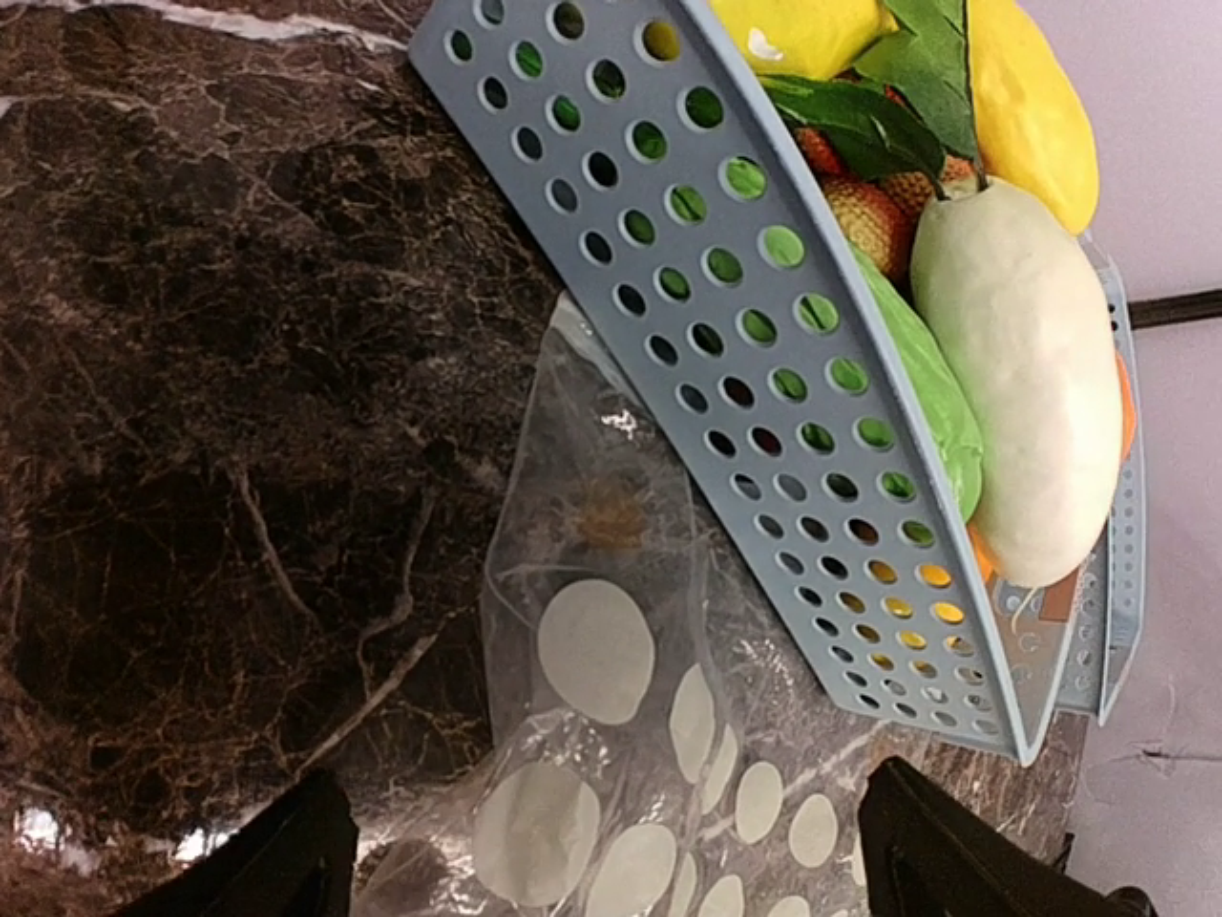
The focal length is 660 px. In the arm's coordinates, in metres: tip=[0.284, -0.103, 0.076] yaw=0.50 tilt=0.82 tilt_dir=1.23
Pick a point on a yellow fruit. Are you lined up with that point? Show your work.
Yellow fruit: at (1033, 125)
Spot straight below the gripper: (522, 763)
Gap right in the picture ≈ 0.153 m
Gap up in the picture ≈ 0.171 m
Picture right, in the arm's axes = (cos(yaw), sin(yaw)) = (cos(0.50), sin(0.50)) = (0.878, 0.479)
Picture up, in the arm's axes = (-sin(yaw), cos(yaw)) = (-0.479, 0.878)
Move = gap right × picture right + gap up × picture up = 0.153 × (0.878, 0.479) + 0.171 × (-0.479, 0.878) = (0.052, 0.223) m
Goal = tip + move = (0.284, -0.103) + (0.052, 0.223) = (0.336, 0.120) m
Distance to move = √(0.052² + 0.223²) = 0.229 m
Lined up (within 0.02 m)? 0.229 ≥ 0.02, so no
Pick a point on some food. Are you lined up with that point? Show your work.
Food: at (1007, 295)
Spot straight below the gripper: (522, 763)
Gap right in the picture ≈ 0.088 m
Gap up in the picture ≈ 0.093 m
Picture right, in the arm's axes = (cos(yaw), sin(yaw)) = (cos(0.50), sin(0.50)) = (0.878, 0.479)
Picture up, in the arm's axes = (-sin(yaw), cos(yaw)) = (-0.479, 0.878)
Move = gap right × picture right + gap up × picture up = 0.088 × (0.878, 0.479) + 0.093 × (-0.479, 0.878) = (0.033, 0.124) m
Goal = tip + move = (0.284, -0.103) + (0.033, 0.124) = (0.317, 0.021) m
Distance to move = √(0.033² + 0.124²) = 0.128 m
Lined up (within 0.02 m)? 0.128 ≥ 0.02, so no
